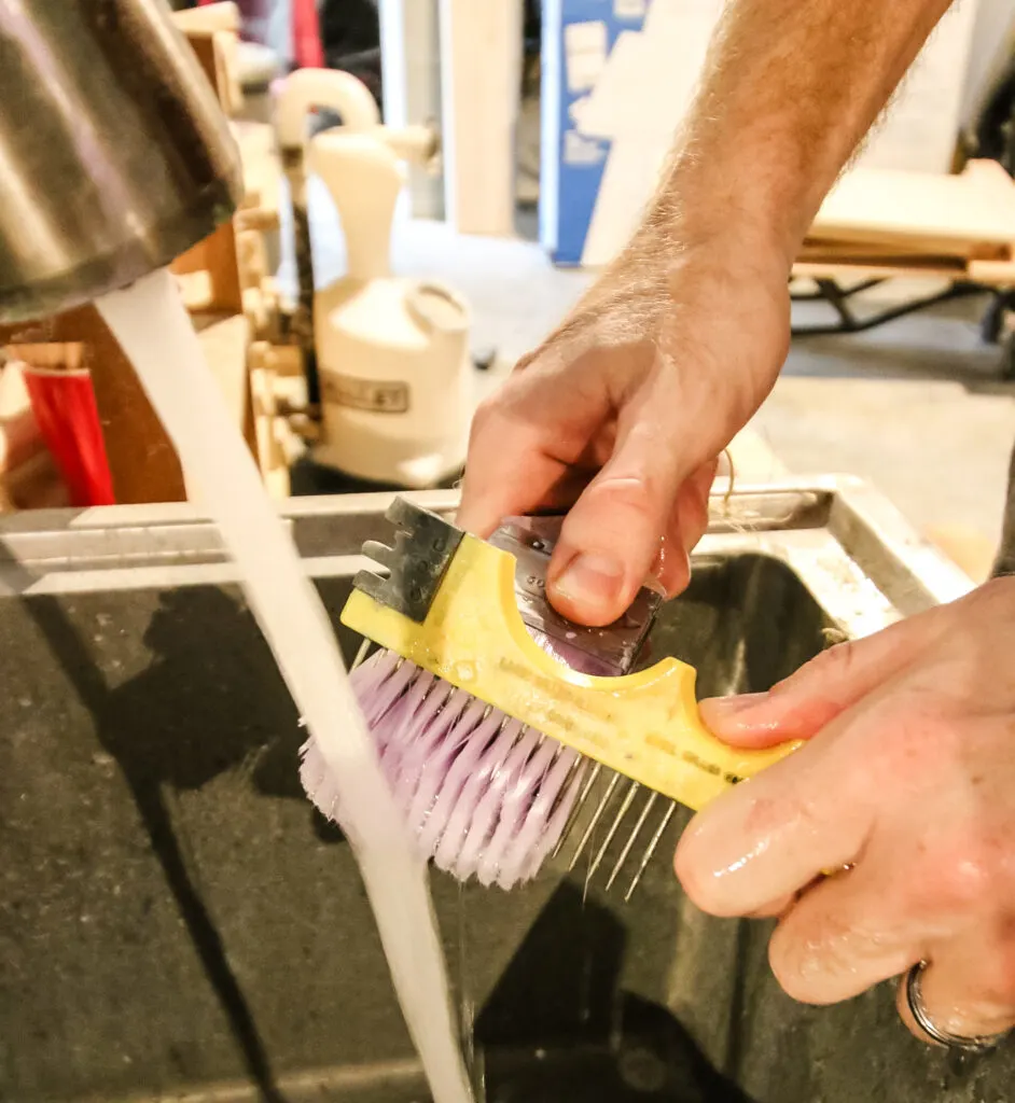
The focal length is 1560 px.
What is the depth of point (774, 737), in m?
0.426
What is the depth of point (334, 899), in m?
0.622
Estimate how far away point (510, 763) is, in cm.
46.0
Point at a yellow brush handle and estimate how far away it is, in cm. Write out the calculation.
Pixel: (554, 690)
Edges: (356, 591), (746, 777)
Size in pixels = sqrt((746 - 356)^2 + (777 - 591)^2) = 432 px
Actual size ≈ 12.0 cm
Distance = focal length * actual size / size in pixels = 1560 * 12.0 / 432 = 43.3 cm
